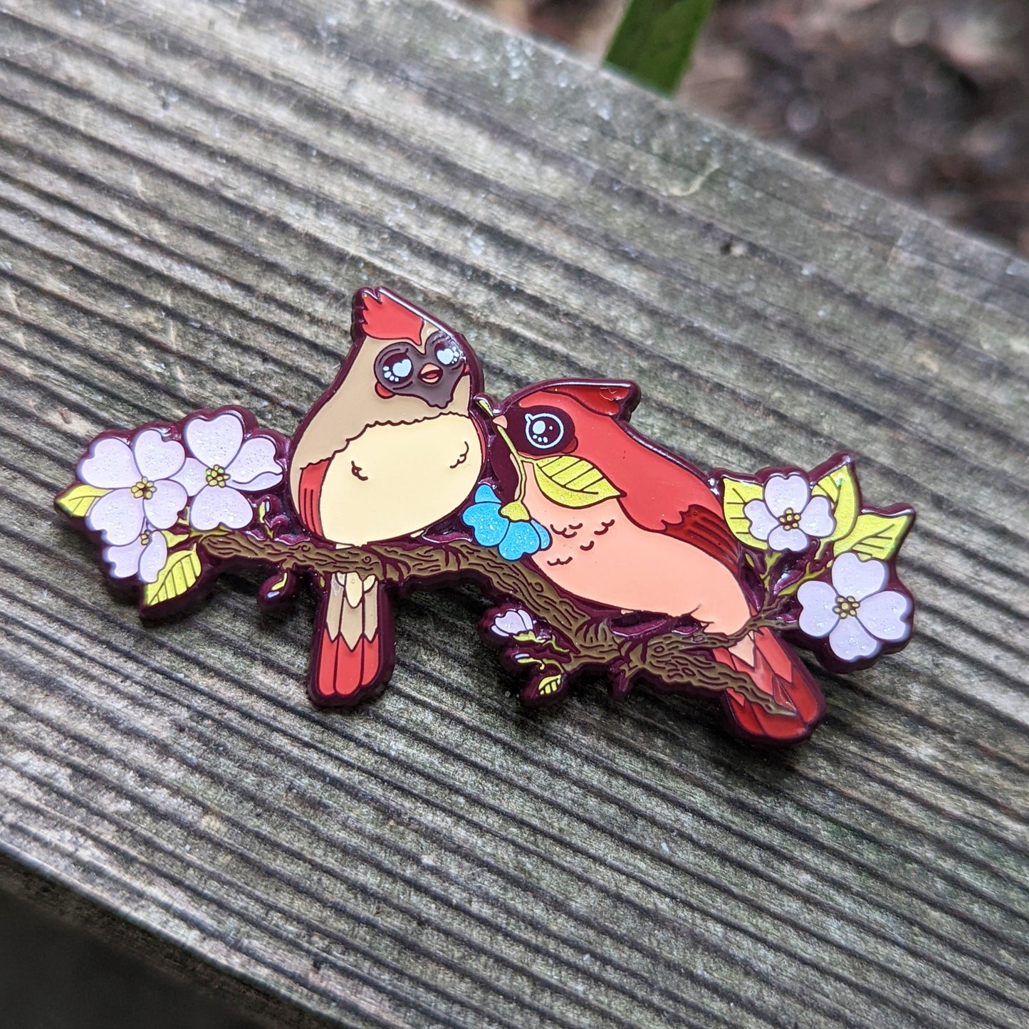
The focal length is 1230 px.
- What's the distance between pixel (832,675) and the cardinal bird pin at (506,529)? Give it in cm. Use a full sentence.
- In the real scene, pixel (832,675) and the cardinal bird pin at (506,529) are separated by 2.6 centimeters, point to point.
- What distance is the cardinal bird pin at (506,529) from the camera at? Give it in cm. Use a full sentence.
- The cardinal bird pin at (506,529) lies at roughly 9.0 centimeters from the camera.
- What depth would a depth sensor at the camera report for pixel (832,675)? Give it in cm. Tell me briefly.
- Pixel (832,675) has a depth from the camera of 9.1 centimeters.
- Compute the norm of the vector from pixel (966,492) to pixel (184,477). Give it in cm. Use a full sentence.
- The real-world distance between pixel (966,492) and pixel (184,477) is approximately 5.8 centimeters.
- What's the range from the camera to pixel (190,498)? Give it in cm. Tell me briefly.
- The distance from the camera to pixel (190,498) is 9.0 centimeters.
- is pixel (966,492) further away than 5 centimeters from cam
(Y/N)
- Y.
